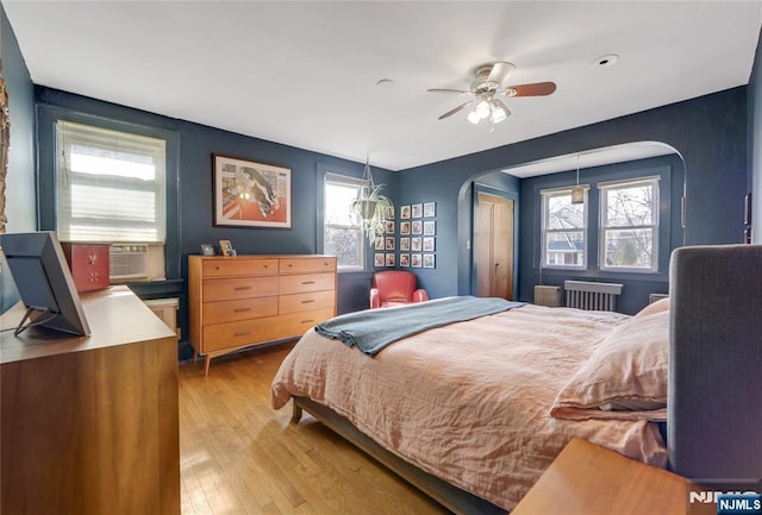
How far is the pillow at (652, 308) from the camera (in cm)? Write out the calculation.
Opposite edges: (635, 315), (669, 306)
Actual span ≈ 17.6 cm
Span in the image = sqrt((669 - 635)^2 + (315 - 306)^2) = 35 px
Focal length ≈ 320 px
Depth = focal length * actual span / span in the image = 320 * 17.6 / 35 = 160.9 cm
